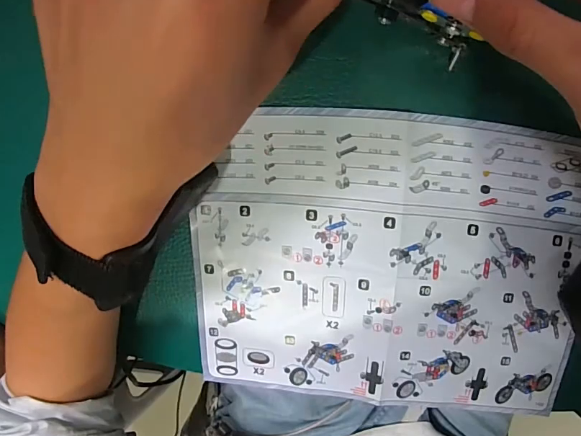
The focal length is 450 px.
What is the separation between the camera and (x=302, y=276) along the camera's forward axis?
0.244 metres

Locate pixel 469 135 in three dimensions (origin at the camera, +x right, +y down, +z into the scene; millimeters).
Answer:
(89, -44, 208)

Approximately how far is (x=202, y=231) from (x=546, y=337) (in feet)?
0.692

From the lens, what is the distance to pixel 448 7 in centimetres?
12.5

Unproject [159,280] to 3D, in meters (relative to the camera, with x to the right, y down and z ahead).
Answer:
(-0.081, 0.037, 0.264)

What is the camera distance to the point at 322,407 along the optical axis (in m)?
0.378

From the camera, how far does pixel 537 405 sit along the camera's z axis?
9.15 inches

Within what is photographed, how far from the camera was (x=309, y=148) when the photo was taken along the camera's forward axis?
227 millimetres

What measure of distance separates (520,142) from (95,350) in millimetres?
258

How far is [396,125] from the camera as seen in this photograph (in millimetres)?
213

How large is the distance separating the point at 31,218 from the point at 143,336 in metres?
0.143

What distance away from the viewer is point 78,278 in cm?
16.6

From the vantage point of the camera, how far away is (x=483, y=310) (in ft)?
0.739

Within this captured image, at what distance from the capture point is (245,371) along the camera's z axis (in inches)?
10.56

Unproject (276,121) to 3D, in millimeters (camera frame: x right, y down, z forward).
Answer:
(-7, -50, 228)
